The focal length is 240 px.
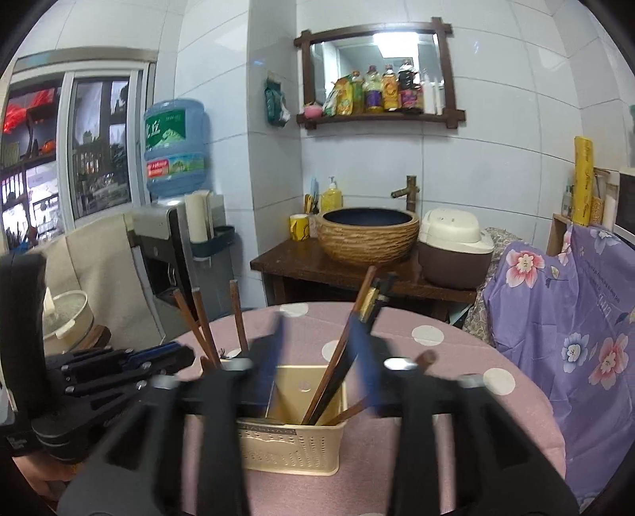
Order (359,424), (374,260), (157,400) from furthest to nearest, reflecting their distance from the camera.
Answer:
(374,260)
(359,424)
(157,400)

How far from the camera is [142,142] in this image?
813 mm

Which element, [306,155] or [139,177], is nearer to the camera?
[139,177]

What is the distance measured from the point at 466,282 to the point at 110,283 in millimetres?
1303

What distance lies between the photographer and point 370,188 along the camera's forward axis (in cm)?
107.5

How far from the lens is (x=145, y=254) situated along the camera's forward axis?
33.96 inches

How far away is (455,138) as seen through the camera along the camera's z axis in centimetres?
83.4

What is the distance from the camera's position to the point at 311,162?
3.751 ft

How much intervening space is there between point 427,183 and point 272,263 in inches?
28.96

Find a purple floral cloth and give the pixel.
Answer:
[564,318]

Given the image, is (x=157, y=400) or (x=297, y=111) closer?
(x=157, y=400)

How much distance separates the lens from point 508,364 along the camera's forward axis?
1.075 feet

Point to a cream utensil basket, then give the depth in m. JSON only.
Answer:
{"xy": [294, 441], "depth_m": 0.166}

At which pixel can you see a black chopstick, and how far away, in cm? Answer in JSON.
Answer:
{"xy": [339, 372], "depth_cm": 20.8}

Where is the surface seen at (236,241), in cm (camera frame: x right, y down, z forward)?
(-34.2, -6.0, 98.1)

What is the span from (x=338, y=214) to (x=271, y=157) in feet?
1.20

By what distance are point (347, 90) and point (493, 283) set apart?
92.8 centimetres

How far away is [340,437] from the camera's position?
0.549ft

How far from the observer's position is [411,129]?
90.2 cm

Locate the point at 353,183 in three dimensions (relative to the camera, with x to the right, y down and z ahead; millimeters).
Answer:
(162, -337, 1100)
